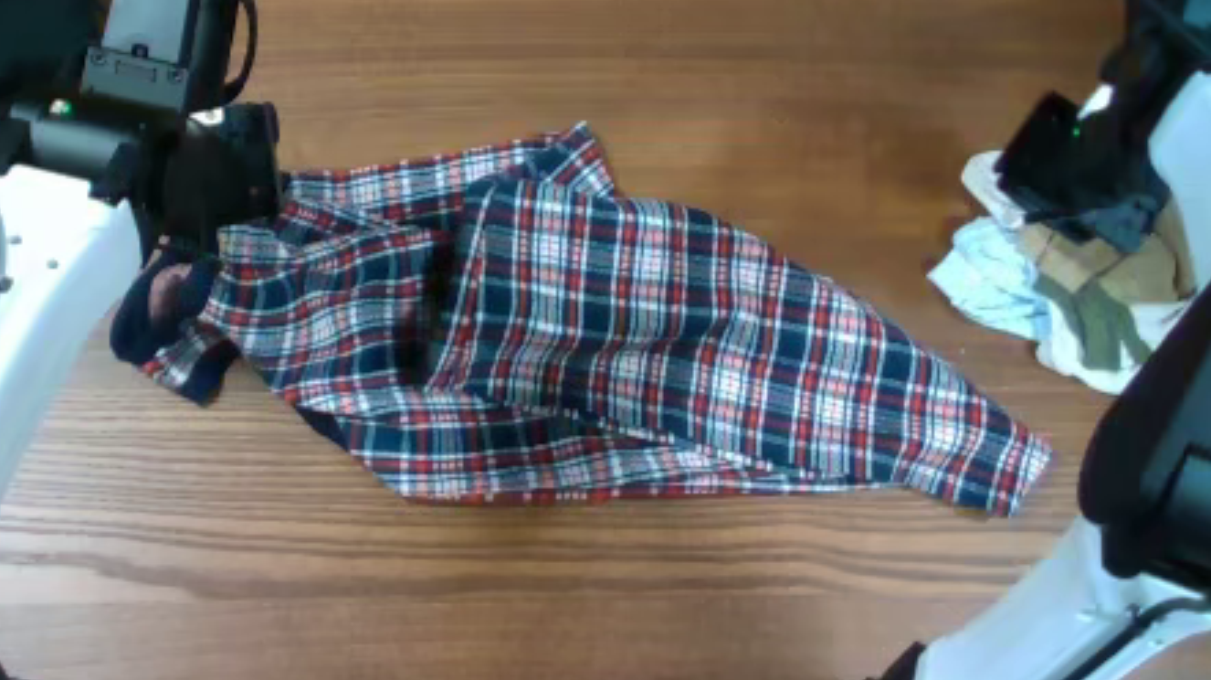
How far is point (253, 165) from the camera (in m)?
0.711
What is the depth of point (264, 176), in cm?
71.1
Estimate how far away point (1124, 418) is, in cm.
52.5
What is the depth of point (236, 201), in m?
0.713
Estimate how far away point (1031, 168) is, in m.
0.815
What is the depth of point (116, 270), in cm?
52.8
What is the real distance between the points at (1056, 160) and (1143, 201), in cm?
6.7
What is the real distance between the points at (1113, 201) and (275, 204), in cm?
51.2
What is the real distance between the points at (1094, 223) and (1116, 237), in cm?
1.6
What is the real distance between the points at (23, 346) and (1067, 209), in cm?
66.1
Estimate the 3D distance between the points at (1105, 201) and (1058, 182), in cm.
3.2
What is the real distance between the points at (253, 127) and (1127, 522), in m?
0.473
